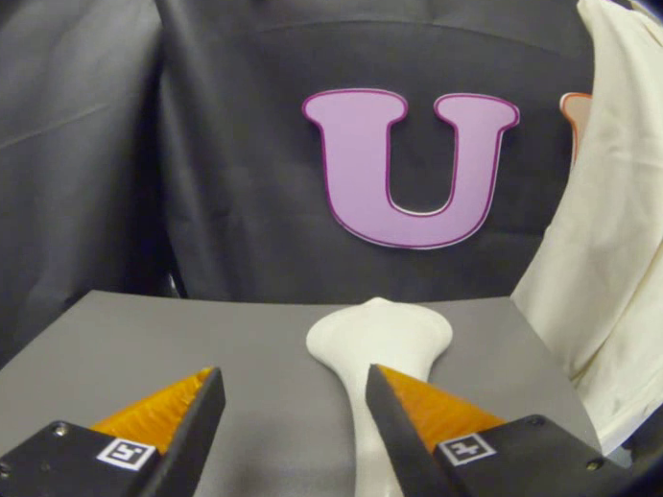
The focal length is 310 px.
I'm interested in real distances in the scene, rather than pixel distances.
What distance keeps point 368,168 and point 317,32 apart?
0.869 feet

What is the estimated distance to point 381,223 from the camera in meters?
0.523

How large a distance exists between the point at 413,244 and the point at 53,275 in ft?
1.825

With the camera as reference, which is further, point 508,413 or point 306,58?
point 306,58

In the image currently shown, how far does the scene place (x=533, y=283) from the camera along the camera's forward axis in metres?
0.255

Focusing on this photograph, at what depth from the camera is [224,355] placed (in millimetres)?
233

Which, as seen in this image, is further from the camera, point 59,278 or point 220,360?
point 59,278

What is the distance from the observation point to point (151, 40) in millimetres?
304

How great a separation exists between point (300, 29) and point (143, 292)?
0.527 meters

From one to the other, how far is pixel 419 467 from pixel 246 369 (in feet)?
0.585

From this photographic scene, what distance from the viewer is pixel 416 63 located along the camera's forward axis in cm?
38.2

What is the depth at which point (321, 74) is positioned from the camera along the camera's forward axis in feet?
1.323

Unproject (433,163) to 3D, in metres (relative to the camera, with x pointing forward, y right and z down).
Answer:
(0.461, 0.162, -0.152)

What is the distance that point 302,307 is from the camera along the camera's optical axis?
0.982 ft

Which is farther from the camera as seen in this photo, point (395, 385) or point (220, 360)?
point (220, 360)

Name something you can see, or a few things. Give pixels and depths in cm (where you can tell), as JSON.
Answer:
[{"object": "grey table", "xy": [141, 343], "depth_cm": 23.9}, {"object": "black cloth wall", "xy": [15, 153]}]

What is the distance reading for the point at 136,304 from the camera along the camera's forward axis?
0.297m

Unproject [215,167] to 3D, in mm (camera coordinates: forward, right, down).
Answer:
(466, -184, -151)
